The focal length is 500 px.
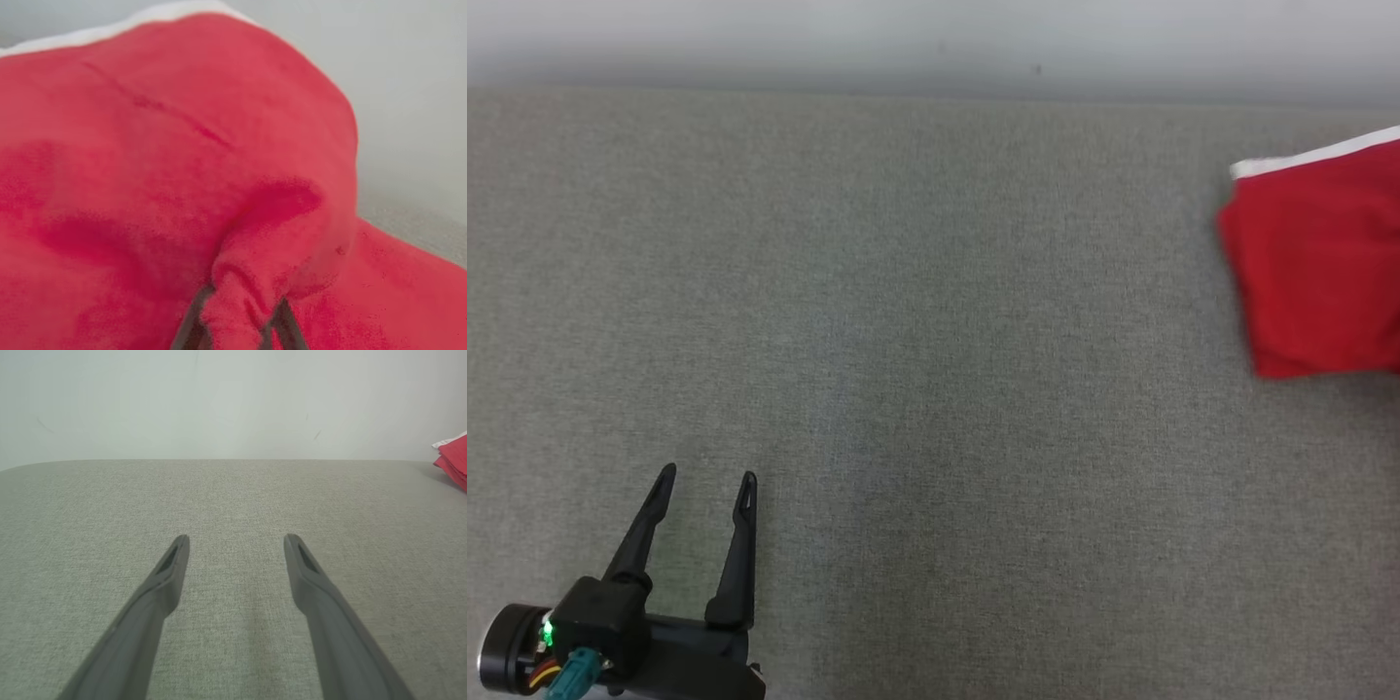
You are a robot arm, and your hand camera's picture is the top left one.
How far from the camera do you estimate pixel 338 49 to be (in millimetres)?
398

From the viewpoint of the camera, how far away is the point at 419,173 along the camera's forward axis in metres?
0.443

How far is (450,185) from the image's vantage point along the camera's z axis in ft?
1.448

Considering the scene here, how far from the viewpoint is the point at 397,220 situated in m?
0.288

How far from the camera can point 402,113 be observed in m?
0.414

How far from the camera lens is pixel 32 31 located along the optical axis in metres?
0.447

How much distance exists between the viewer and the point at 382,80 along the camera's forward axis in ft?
1.320

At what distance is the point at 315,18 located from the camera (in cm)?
38.9

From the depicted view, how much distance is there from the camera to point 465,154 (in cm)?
42.2
